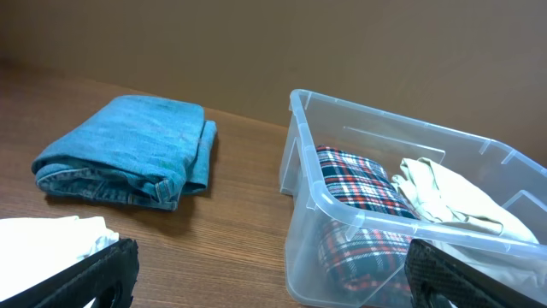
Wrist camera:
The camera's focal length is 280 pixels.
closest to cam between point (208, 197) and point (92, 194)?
point (92, 194)
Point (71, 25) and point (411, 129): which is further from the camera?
point (71, 25)
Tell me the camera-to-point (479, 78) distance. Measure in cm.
56
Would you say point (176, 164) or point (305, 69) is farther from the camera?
point (305, 69)
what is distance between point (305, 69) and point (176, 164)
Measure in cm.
35
